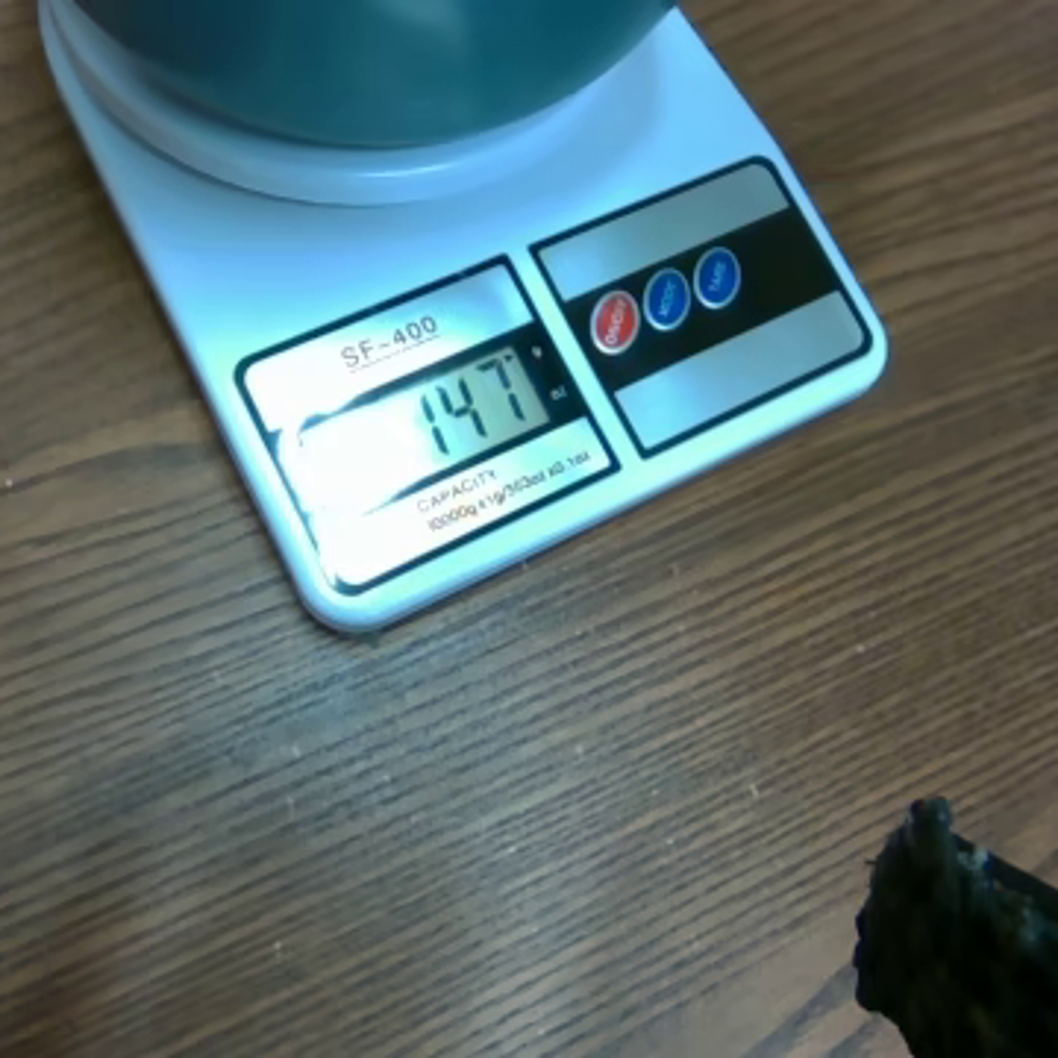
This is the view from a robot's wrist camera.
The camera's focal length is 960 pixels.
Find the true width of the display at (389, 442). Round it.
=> 2cm.
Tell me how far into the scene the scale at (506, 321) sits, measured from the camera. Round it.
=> 21cm.
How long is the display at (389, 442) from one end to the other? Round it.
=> 6cm.
